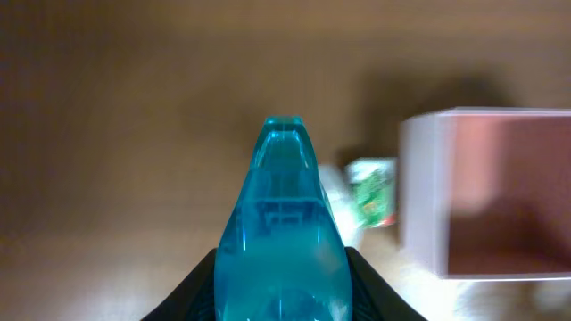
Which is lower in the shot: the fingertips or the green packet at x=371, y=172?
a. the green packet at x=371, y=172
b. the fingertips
b

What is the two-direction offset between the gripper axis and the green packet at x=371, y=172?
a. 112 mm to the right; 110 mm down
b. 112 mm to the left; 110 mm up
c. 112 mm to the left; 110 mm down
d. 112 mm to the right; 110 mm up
a

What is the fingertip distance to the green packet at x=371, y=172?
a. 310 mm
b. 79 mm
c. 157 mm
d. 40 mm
a

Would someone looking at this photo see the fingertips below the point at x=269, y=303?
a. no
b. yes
a

